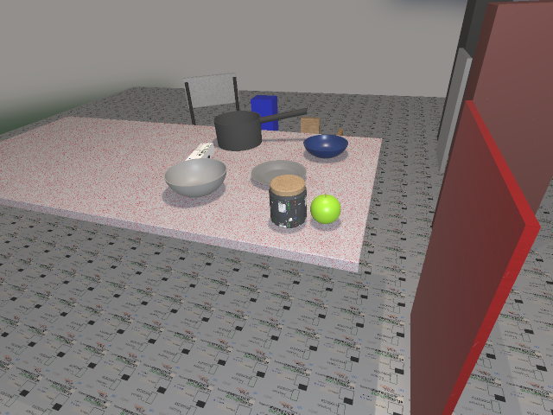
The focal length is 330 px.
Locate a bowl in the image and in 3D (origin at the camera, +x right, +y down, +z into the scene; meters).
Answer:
(196,176), at (-0.240, -0.092, 0.990)

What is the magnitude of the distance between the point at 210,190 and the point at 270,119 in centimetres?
42.6

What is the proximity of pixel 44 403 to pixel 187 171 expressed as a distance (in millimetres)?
1195

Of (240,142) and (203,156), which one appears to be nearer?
(203,156)

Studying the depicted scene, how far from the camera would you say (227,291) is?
1.814m

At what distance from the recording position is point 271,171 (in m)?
1.021

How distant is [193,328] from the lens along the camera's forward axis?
1625 millimetres

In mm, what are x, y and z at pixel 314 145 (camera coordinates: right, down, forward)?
(131, -215, 1147)

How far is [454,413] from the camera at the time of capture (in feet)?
4.082

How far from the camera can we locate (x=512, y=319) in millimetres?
1578

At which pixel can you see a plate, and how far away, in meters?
(276, 169), 1.029 meters

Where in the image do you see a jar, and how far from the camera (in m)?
(288, 201), 0.728 m

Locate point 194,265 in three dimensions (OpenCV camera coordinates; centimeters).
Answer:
(-49.5, 35.4, 200.4)

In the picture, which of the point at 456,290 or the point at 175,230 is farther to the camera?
the point at 456,290

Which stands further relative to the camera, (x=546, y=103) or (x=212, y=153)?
(x=546, y=103)

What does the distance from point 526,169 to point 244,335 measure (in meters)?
1.615

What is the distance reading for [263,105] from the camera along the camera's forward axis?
2.720 m

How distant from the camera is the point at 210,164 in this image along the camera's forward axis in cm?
98.8

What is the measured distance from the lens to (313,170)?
1.021m

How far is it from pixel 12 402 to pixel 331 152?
63.97 inches
